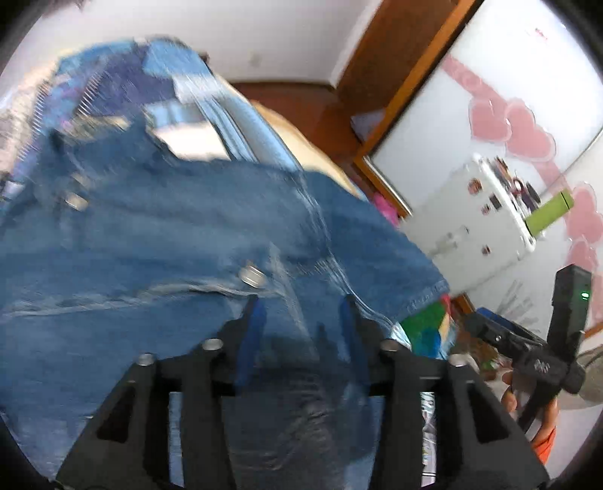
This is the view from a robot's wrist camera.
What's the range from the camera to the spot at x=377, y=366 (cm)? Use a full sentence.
The camera sees the spot at x=377, y=366 at a depth of 6.7 cm.
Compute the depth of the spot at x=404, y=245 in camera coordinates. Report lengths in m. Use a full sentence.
The range from the camera to the spot at x=404, y=245 is 0.306 m.
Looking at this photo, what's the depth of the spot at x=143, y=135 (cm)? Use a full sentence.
From the lens, the spot at x=143, y=135 is about 21.4 cm away.
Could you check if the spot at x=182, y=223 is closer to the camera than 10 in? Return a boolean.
True
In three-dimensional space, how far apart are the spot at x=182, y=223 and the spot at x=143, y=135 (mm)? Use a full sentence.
The distance of the spot at x=182, y=223 from the spot at x=143, y=135 is about 141 mm.
